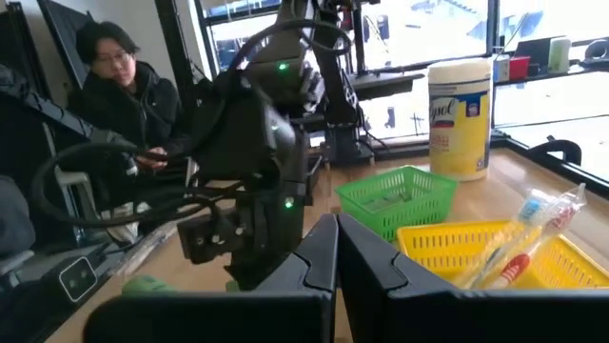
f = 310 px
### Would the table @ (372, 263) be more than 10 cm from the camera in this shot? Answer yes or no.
No.

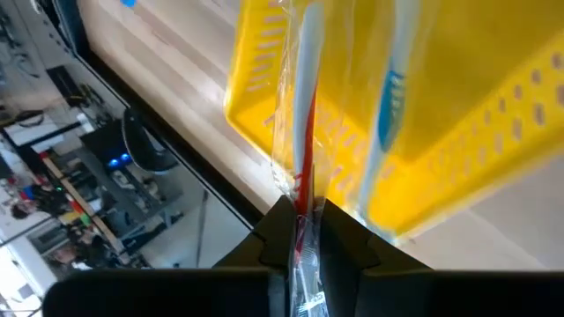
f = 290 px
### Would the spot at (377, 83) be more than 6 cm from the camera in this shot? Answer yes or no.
Yes.

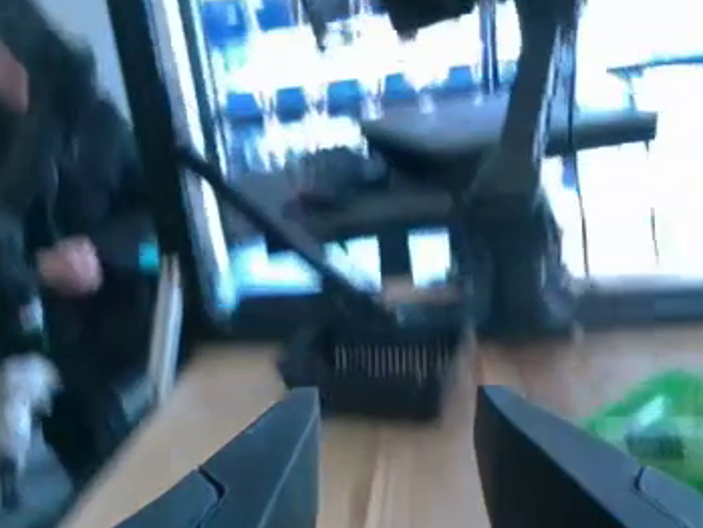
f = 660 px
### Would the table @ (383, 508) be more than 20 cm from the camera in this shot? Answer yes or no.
Yes.

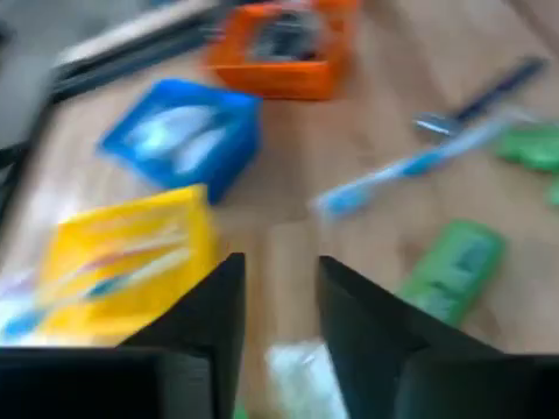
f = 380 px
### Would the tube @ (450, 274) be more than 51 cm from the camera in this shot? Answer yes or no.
No.

